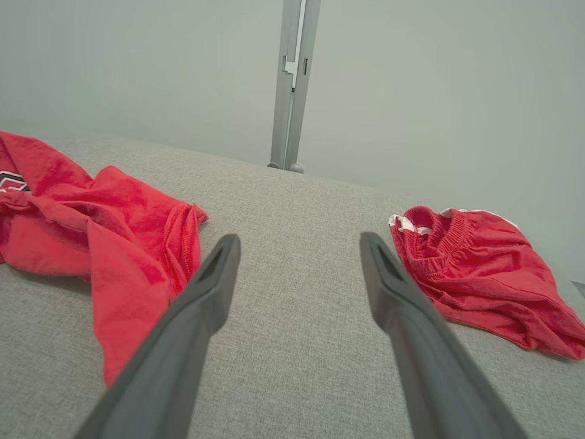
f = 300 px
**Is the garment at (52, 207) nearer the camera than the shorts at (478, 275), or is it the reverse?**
The garment

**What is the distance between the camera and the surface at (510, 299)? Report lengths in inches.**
10.2 in

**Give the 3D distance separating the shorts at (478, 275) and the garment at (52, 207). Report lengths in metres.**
0.382 m

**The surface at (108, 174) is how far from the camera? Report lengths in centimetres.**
31.1 cm

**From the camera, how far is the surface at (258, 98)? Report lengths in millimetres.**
754 mm

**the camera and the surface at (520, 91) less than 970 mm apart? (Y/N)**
Y

